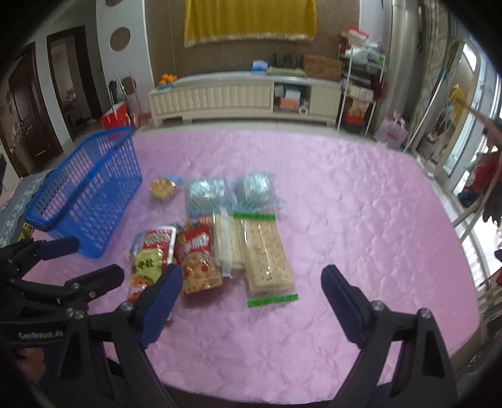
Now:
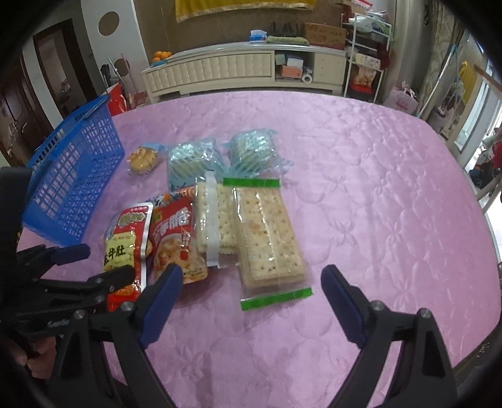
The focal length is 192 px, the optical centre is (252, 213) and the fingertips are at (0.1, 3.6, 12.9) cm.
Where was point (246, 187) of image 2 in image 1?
[250, 219]
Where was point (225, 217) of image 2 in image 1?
[235, 241]
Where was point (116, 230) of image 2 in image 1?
[144, 247]
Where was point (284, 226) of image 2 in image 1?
[278, 249]
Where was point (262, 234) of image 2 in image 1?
[263, 254]
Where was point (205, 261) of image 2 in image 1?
[220, 273]
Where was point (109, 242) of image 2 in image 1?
[138, 256]
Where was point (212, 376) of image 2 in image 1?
[222, 362]
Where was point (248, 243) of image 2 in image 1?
[252, 261]
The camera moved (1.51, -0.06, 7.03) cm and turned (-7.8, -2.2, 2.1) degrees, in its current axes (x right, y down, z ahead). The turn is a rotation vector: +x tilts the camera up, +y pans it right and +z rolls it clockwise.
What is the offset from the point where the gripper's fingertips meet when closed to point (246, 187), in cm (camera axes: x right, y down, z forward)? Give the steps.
Same point in image 1: (250, 219)
Lens distortion: too large to triangulate
Estimated depth: about 21.2 cm
Right of the camera = (x - centre x) * depth / focal length = (246 - 252) * 21.2 / 192 = -0.7 cm
Down from the camera = (y - centre y) * depth / focal length = (187 - 213) * 21.2 / 192 = -2.9 cm
From the fingertips = (right, down, depth) - fingertips = (-0.7, -2.9, 21.2) - (0.1, 3.6, 12.9) = (-0.8, -6.5, 8.3) cm
Between the fingers? no
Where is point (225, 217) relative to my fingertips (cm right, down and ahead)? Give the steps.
Same point in image 1: (235, 241)
Lens distortion: small
Corrected for the turn = (235, 241) rotated by (7.8, 2.2, -2.1) degrees = (243, 215)
Disparity in x = 243 - 225 = 18 px
Pixels from centre = 243 - 252 = -9 px
Depth = (focal length * move right - pixels from centre * move ahead) / disparity = (192 * 1.51 - (-9) * 7.03) / 18 = (289.92 - (-63.27)) / 18 = 353.19 / 18 = 19.6 cm
Right of the camera = (x - centre x) * depth / focal length = (225 - 252) * 19.6 / 192 = -2.8 cm
Down from the camera = (y - centre y) * depth / focal length = (217 - 213) * 19.6 / 192 = 0.4 cm
From the fingertips = (right, down, depth) - fingertips = (-2.8, 0.4, 19.6) - (0.1, 3.6, 12.9) = (-2.9, -3.2, 6.7) cm
Between the fingers? no
